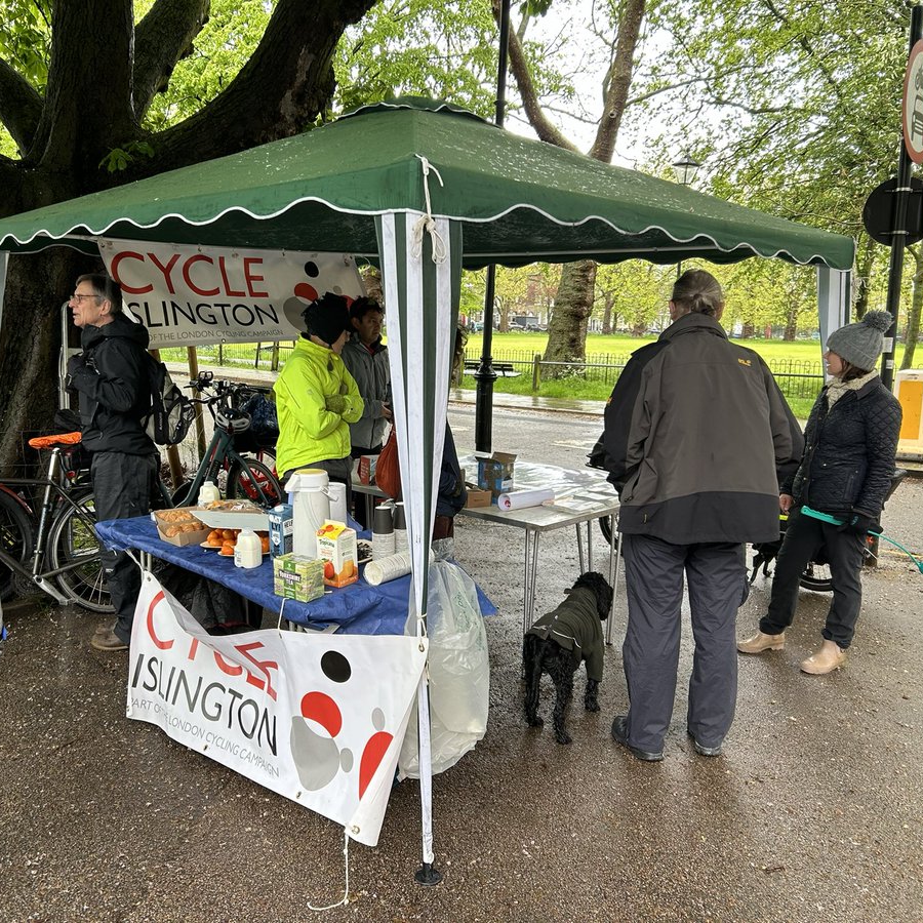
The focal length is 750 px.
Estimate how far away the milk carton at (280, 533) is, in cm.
291.4
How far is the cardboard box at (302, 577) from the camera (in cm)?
262.1
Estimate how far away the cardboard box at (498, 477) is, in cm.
409.0
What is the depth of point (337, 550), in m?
2.759
